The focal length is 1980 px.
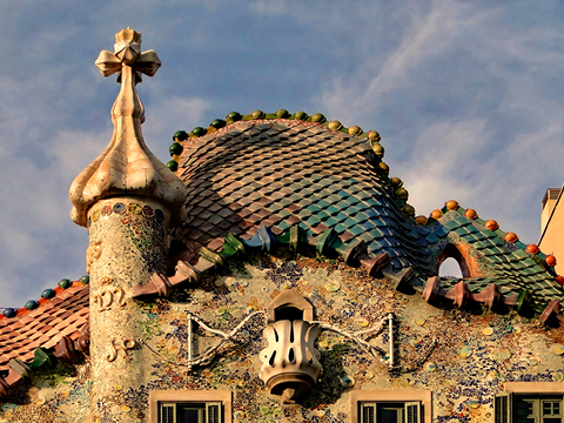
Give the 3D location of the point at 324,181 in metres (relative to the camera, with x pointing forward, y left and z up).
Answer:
(27.75, -0.60, 0.42)

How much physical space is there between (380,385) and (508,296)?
209 centimetres

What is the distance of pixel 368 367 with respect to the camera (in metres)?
25.3

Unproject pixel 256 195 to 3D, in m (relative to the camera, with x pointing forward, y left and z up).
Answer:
(27.38, 0.35, 0.22)

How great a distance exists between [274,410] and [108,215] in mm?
3446

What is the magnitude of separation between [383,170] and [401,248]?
6.70 ft

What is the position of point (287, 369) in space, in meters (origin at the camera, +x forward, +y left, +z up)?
(24.94, -0.07, -1.99)

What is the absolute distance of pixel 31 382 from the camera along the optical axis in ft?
85.5

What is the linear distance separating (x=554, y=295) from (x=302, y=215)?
3634 mm

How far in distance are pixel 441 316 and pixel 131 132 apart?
497cm

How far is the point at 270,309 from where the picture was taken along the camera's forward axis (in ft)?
83.7

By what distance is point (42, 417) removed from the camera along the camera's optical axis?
84.8 feet

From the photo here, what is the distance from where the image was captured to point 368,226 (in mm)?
27010

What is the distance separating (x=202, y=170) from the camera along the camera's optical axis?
28.1m

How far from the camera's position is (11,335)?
2763 centimetres

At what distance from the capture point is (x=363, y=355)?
25.4 m

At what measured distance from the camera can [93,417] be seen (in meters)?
25.1

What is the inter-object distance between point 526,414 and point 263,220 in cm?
456
